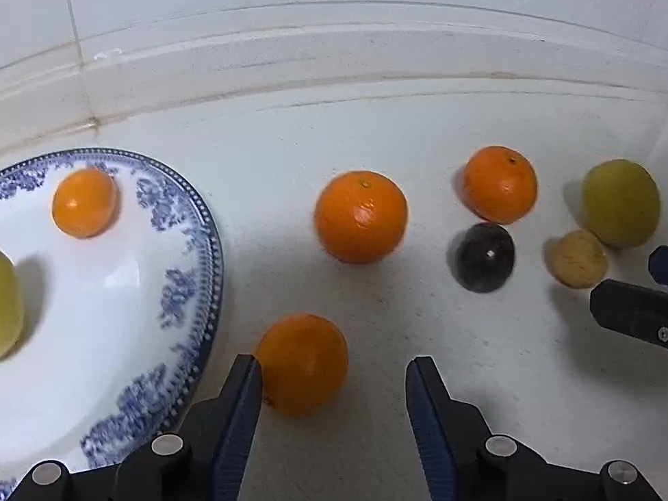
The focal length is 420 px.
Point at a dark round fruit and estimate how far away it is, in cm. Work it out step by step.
Location: (484, 250)
Opposite edges: (479, 292), (490, 223)
Size in pixels = √((490 - 479)² + (292 - 223)²) = 70 px
Actual size ≈ 3.0 cm
Depth = focal length · actual size / size in pixels = 420 · 3.0 / 70 = 18.0 cm
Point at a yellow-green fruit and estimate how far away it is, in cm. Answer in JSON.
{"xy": [621, 201], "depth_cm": 18.1}
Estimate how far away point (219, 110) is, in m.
0.27
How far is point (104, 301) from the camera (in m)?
0.16
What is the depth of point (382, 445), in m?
0.14
